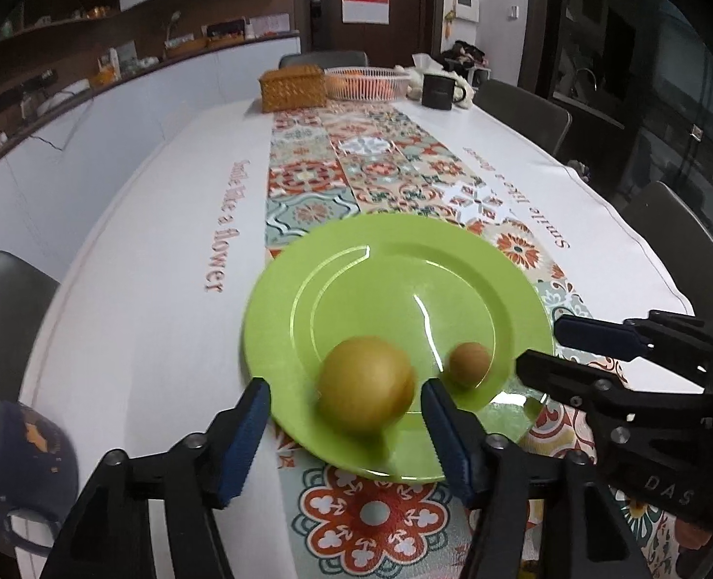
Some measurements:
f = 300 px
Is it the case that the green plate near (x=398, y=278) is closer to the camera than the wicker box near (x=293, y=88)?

Yes.

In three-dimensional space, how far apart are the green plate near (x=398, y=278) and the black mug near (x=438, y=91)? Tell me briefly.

About 25.5in, straight-line.

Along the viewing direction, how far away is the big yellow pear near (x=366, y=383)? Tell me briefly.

It's 5.1in away.

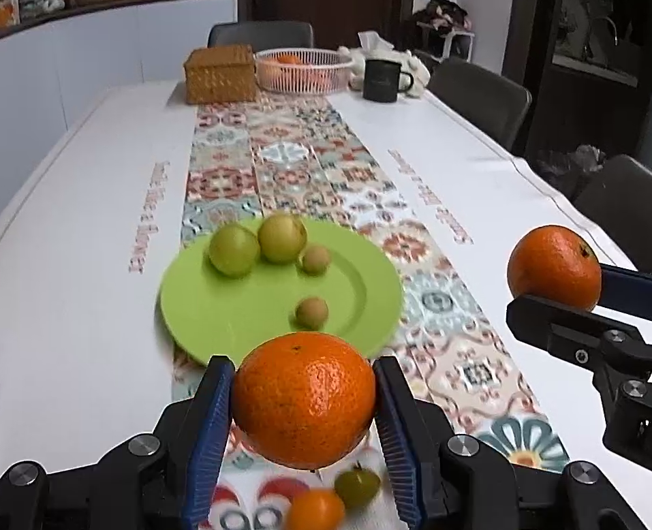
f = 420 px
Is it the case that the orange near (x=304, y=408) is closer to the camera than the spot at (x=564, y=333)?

Yes.

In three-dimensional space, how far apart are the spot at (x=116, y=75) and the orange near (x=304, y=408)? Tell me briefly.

About 79.5in, straight-line.

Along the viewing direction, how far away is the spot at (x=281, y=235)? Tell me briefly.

It's 15.4in away.

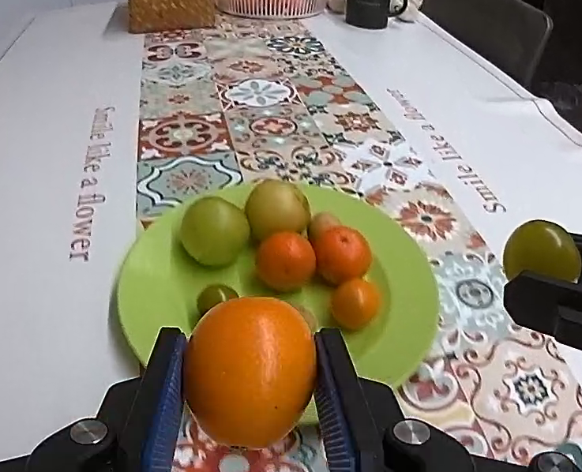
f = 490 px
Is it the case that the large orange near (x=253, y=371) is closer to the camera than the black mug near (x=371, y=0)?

Yes.

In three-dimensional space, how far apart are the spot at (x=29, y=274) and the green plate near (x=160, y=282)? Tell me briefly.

About 4.4in, straight-line.

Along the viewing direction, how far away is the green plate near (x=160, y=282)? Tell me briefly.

It's 12.6in away.

